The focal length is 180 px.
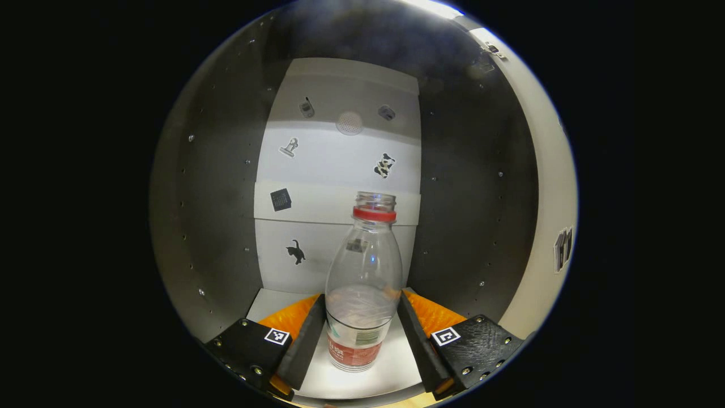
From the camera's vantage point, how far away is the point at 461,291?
224mm

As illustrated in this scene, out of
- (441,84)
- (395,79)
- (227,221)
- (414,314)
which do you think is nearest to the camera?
(414,314)

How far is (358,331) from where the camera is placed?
103mm

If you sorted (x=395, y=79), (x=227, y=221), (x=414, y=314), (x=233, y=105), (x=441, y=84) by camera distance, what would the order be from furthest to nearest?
(x=395, y=79) > (x=441, y=84) > (x=227, y=221) > (x=233, y=105) > (x=414, y=314)

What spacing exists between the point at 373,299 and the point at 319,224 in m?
0.249

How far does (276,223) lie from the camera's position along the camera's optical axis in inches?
12.40

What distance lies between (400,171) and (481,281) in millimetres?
282

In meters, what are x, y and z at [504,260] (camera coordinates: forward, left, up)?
(0.163, -0.178, -0.076)

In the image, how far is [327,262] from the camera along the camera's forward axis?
34.3 centimetres

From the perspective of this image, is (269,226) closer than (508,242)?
No

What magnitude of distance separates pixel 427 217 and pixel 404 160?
0.478 feet

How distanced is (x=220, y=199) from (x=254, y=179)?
0.407 ft

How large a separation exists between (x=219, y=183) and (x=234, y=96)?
13.5 cm

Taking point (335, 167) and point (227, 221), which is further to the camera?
point (335, 167)

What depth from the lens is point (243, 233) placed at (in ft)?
0.837

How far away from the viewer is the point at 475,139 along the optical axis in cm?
21.9

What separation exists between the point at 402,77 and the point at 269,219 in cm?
50.4

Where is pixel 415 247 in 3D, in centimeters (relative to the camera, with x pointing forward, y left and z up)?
(38.0, -11.9, -10.3)

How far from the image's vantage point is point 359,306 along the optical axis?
10.4 cm

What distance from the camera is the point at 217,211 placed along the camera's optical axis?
0.175 m

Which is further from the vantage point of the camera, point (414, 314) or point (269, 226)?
point (269, 226)

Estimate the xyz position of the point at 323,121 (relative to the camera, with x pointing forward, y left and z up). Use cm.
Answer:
(32.1, 7.8, 19.4)

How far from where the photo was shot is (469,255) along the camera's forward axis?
0.228 meters
